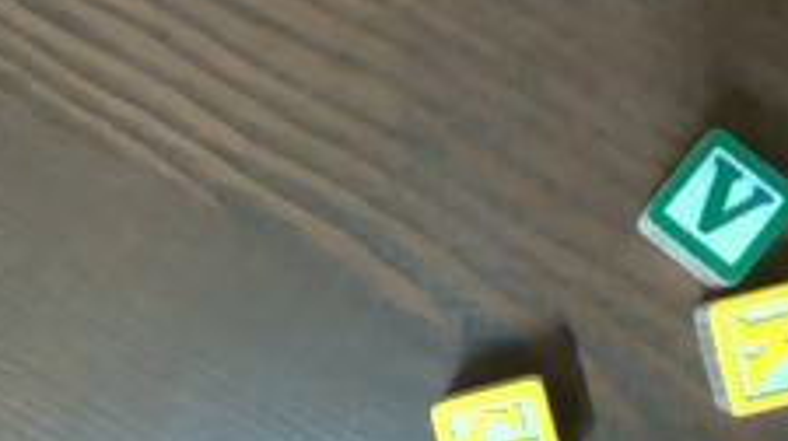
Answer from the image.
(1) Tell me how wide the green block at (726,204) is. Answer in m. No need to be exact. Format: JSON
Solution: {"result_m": 0.03}
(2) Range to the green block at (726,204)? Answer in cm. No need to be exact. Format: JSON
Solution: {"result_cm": 29}
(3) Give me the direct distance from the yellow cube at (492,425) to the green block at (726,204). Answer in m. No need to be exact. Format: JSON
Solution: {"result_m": 0.08}
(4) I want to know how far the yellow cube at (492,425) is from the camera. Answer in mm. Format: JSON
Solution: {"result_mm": 295}
